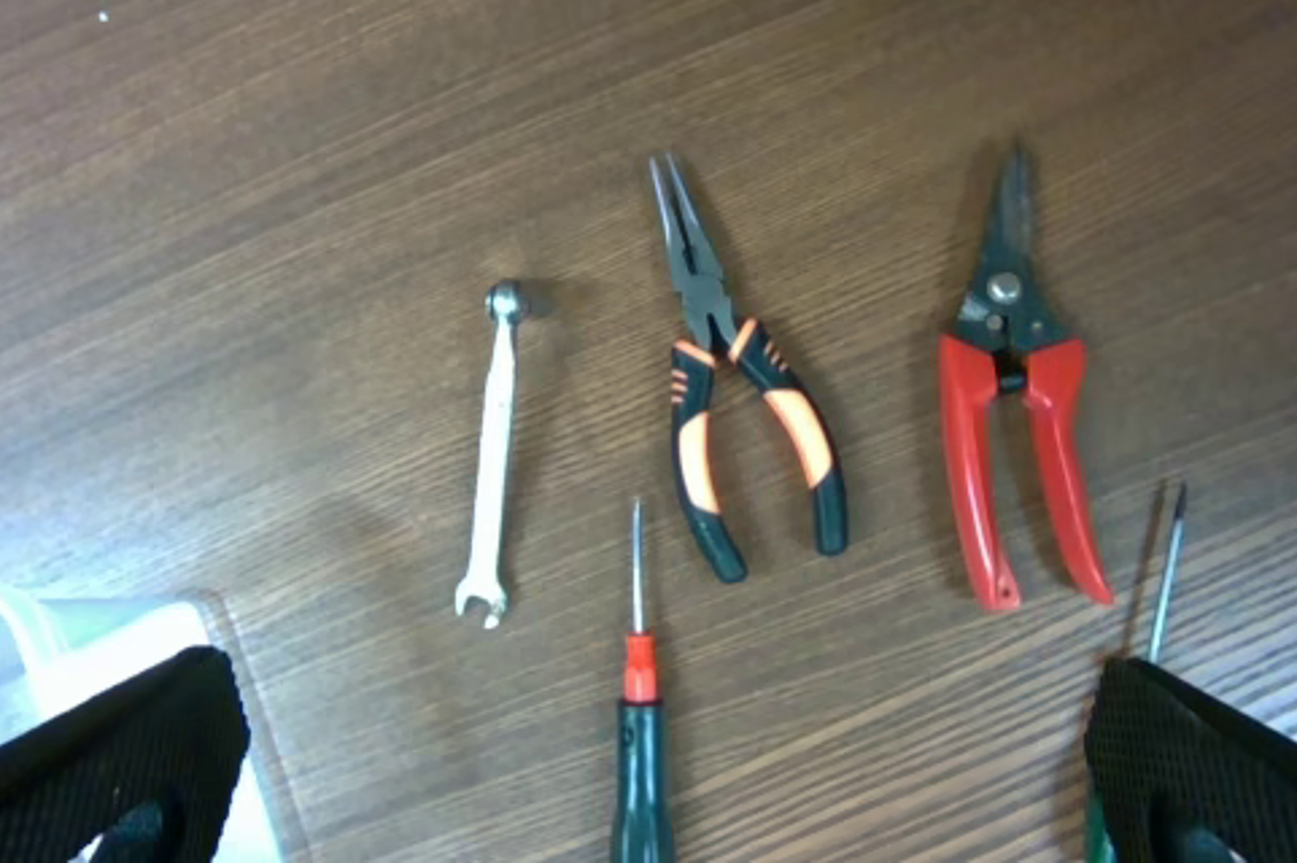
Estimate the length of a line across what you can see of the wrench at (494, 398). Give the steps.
Actual size ≈ 11.9 cm
Endpoints: (482, 599), (502, 282)
Size in the image = √((502 - 482)² + (599 - 282)²) = 318 px
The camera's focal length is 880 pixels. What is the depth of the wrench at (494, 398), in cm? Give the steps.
Depth = focal length × actual size / size in the image = 880 × 11.9 / 318 = 32.9 cm
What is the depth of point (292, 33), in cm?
38.2
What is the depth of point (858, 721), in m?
0.316
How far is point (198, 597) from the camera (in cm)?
34.5
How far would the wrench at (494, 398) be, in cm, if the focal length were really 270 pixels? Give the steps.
Depth = focal length × actual size / size in the image = 270 × 11.9 / 318 = 10.1 cm
